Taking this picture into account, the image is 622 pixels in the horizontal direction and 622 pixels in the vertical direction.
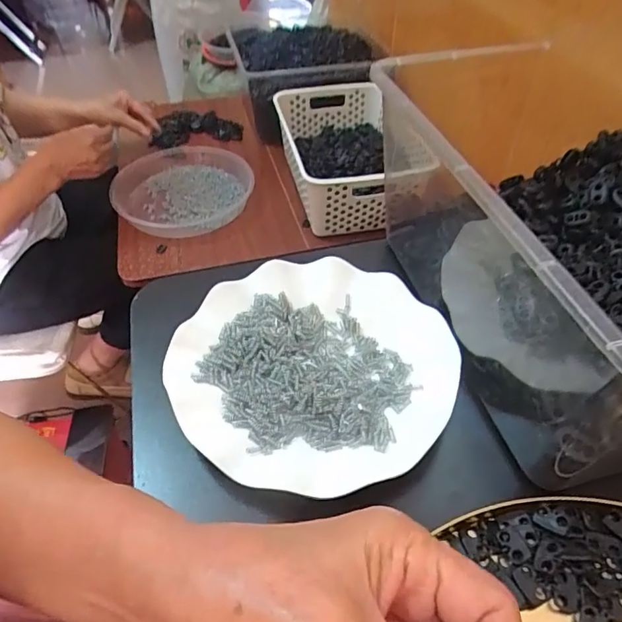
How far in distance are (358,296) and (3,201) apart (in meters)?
0.741

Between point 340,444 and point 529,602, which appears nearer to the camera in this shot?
point 529,602

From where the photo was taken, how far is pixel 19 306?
842 millimetres

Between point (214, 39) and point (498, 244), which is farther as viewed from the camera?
point (214, 39)

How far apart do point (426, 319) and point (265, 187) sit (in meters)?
0.664

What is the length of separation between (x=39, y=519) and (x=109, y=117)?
0.888 m

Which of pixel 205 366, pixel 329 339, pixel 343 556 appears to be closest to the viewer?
pixel 343 556

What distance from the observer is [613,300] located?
1.003 feet

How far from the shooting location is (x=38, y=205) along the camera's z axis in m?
0.829

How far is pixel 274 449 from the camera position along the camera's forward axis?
0.289 metres

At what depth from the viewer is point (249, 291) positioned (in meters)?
0.366

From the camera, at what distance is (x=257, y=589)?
0.509ft

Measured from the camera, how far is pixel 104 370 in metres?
1.073

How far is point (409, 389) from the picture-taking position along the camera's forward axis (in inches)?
12.46

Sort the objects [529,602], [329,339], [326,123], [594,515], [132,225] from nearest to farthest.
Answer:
[529,602] → [594,515] → [329,339] → [132,225] → [326,123]

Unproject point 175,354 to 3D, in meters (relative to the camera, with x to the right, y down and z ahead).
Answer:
(-0.091, 0.029, 0.324)

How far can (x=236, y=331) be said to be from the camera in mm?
339

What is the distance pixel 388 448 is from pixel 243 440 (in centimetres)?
8.6

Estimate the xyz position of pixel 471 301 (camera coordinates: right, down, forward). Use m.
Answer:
(0.120, -0.007, 0.360)

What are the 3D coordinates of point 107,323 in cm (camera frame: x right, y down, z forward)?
(-39.7, 2.5, 94.6)

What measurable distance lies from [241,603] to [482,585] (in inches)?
3.12

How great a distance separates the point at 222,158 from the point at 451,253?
648 mm

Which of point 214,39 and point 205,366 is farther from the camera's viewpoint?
point 214,39
